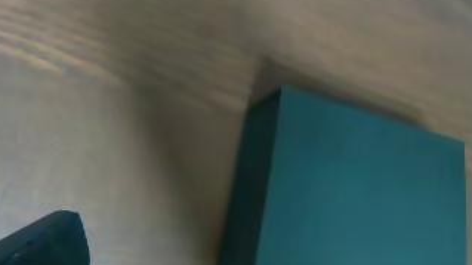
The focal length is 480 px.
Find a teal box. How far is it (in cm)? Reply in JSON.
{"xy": [344, 249], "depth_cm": 37.8}
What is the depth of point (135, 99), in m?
0.426
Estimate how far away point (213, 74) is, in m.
0.467
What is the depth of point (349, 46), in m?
0.554
